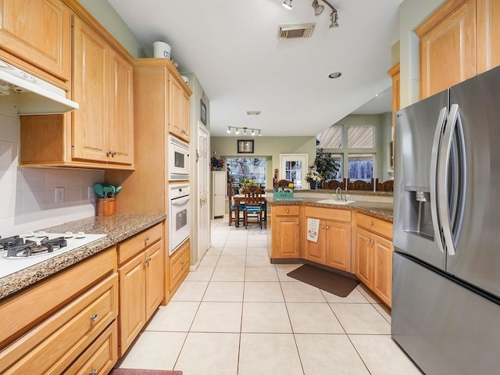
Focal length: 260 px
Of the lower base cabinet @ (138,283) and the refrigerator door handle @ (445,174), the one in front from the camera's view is the refrigerator door handle.
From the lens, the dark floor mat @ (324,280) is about 3.07 meters away.
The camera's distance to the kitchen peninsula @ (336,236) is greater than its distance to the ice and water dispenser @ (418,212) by 1.33 meters.
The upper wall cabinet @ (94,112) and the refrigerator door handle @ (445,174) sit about 2.35 meters from each other.
